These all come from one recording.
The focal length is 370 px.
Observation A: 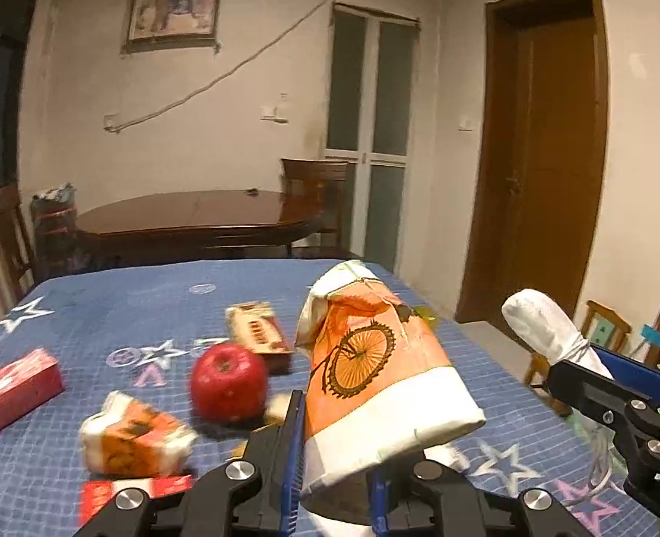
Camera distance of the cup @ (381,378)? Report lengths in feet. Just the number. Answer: 0.3
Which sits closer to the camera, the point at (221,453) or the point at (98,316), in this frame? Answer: point at (221,453)
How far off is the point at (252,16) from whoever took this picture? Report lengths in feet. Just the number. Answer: 6.2
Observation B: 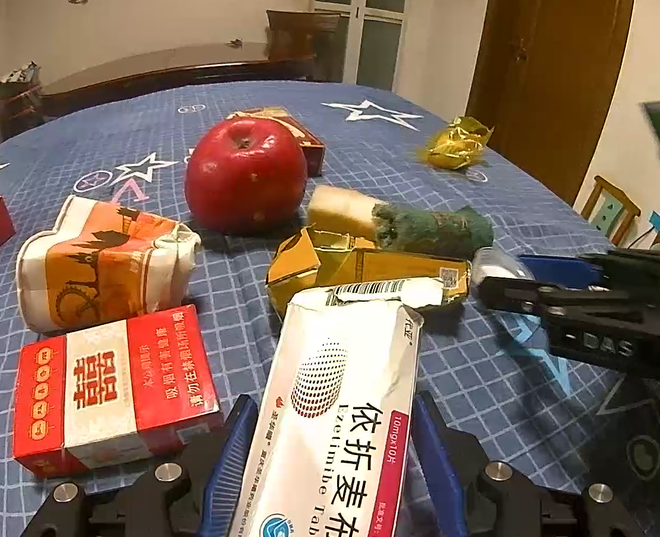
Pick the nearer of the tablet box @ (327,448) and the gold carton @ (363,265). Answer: tablet box
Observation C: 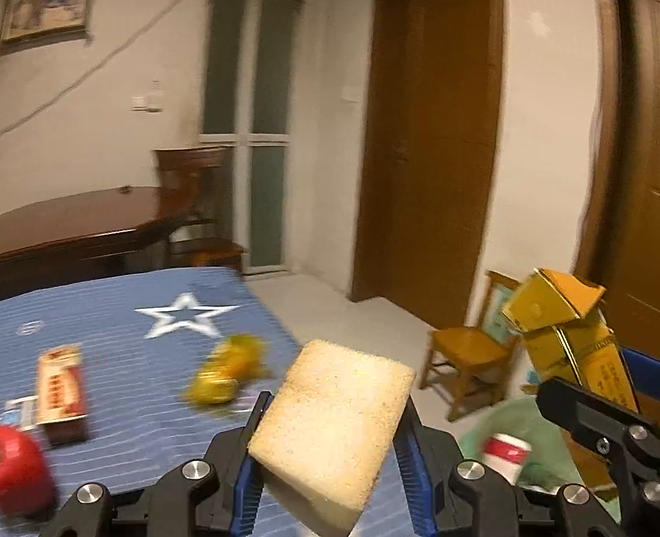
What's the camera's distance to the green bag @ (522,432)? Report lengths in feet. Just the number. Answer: 1.3
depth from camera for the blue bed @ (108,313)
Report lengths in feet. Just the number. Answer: 1.6
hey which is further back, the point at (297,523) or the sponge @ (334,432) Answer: point at (297,523)
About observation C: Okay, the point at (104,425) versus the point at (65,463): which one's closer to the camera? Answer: point at (65,463)
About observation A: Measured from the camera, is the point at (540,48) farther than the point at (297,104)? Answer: No.
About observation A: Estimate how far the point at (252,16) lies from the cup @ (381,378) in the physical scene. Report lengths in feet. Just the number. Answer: 8.1
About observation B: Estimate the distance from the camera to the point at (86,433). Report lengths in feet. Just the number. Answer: 0.3
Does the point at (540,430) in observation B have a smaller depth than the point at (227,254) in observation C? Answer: Yes.
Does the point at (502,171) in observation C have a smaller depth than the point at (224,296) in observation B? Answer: No.
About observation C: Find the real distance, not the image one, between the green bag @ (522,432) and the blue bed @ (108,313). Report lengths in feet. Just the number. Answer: 2.0
